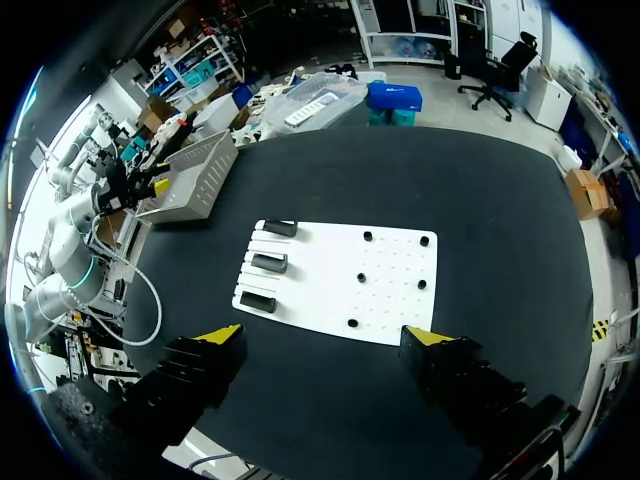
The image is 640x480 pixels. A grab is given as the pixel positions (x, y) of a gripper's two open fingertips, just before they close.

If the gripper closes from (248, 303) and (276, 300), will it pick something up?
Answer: No

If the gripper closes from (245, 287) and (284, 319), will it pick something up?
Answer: Yes

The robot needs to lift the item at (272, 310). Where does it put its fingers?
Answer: [[259, 316], [266, 289]]

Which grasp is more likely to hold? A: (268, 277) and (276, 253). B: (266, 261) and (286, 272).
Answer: A

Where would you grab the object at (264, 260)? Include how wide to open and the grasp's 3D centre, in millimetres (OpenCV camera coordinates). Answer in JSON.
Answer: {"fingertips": [[272, 279], [279, 253]], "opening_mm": 41, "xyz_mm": [-74, 23, 314]}

